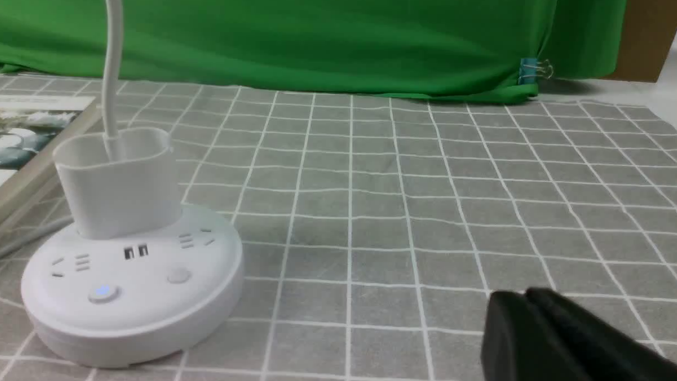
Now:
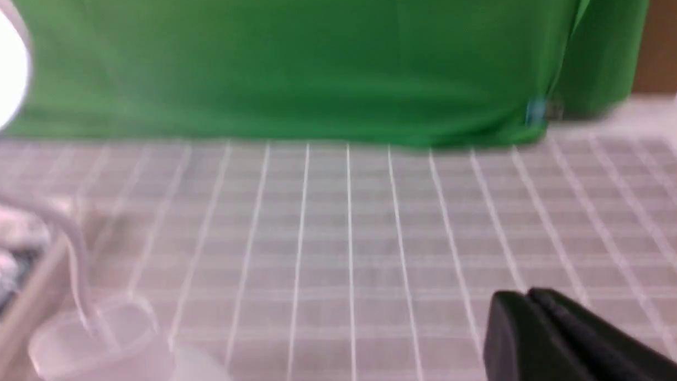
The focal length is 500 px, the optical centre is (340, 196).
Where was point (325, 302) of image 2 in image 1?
[325, 194]
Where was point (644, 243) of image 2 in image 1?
[627, 171]
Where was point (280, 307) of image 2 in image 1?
[282, 195]
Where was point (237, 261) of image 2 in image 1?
[243, 164]
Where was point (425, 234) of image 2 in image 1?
[421, 156]
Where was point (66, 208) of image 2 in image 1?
[86, 105]
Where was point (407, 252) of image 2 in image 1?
[403, 166]
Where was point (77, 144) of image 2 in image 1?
[96, 79]
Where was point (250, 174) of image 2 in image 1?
[259, 108]
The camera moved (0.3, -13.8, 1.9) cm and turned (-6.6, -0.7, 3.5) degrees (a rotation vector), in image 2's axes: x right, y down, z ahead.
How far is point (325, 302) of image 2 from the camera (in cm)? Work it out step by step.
Same point in image 1: (325, 194)
Lens distortion: small
With the camera's turn undone = (325, 194) rotated by (6.6, 0.7, -3.5) degrees = (329, 137)
Disparity in y = 137 - 302 = -165 px
Pixels from centre = 137 - 196 = -59 px
Depth = (focal length * move down - pixels from centre * move ahead) / disparity = (500 * (-13.8) - (-59) * 1.9) / (-165) = (-6900 - (-112.1)) / (-165) = -6787.9 / (-165) = 41.1 cm
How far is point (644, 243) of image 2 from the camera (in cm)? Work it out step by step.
Same point in image 1: (627, 171)
Lens distortion: small
With the camera's turn undone = (627, 171) rotated by (6.6, 0.7, -3.5) degrees = (636, 94)
Disparity in y = 94 - 243 = -149 px
Pixels from centre = 94 - 196 = -102 px
Depth = (focal length * move down - pixels from centre * move ahead) / disparity = (500 * (-13.8) - (-102) * 1.9) / (-149) = (-6900 - (-193.8)) / (-149) = -6706.2 / (-149) = 45.0 cm
